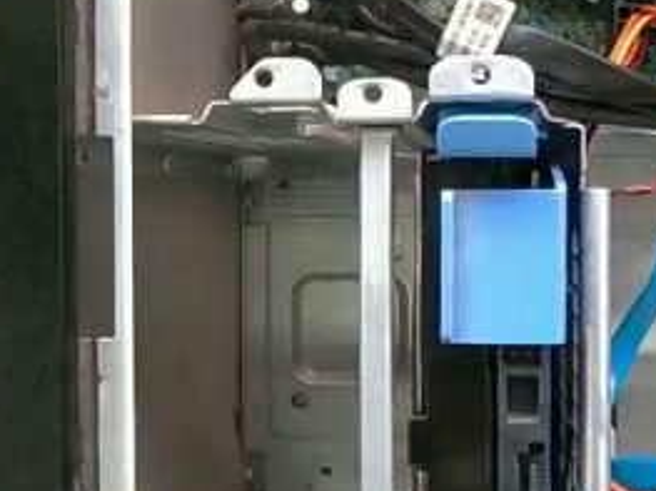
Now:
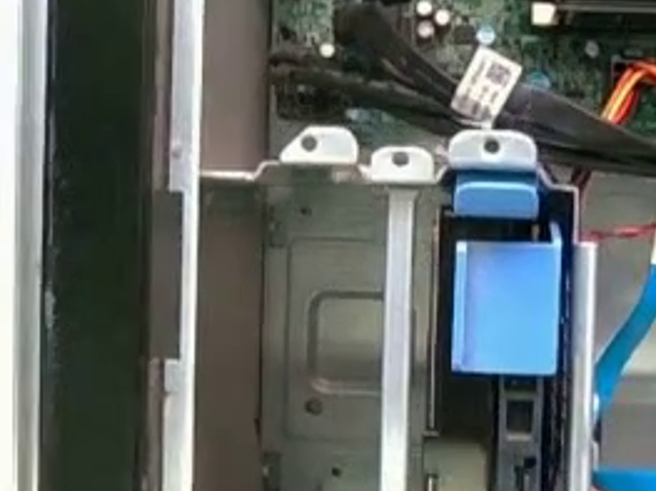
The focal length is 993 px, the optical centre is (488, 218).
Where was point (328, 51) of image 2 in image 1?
[301, 6]
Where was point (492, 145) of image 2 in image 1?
[481, 73]
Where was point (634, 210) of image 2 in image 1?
[645, 173]
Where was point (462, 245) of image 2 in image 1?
[448, 194]
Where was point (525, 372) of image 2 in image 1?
[527, 342]
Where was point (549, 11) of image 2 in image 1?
out of view
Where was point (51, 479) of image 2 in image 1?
out of view
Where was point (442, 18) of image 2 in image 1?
out of view
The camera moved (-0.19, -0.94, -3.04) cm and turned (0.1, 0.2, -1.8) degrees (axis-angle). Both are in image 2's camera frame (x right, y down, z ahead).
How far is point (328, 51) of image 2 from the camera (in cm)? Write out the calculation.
Same point in image 1: (301, 6)
Lens distortion: small
Without the rotation = (301, 6) rotated by (-0.1, -0.2, 1.8) degrees = (304, 2)
Parallax in y = 2 - 51 = -49 px
Pixels from centre = 2 - 218 = -216 px
Depth = (focal length * move down - pixels from centre * move ahead) / parallax = (993 * (-0.94) - (-216) * (-3.04)) / (-49) = (-933.42 - 656.64) / (-49) = -1590.06 / (-49) = 32.5 cm
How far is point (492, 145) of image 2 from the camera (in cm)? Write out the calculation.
Same point in image 1: (481, 73)
Lens distortion: small
Without the rotation = (481, 73) rotated by (-0.1, -0.2, 1.8) degrees = (482, 75)
Parallax in y = 75 - 145 = -70 px
Pixels from centre = 75 - 218 = -143 px
Depth = (focal length * move down - pixels from centre * move ahead) / parallax = (993 * (-0.94) - (-143) * (-3.04)) / (-70) = (-933.42 - 434.72) / (-70) = -1368.14 / (-70) = 19.5 cm
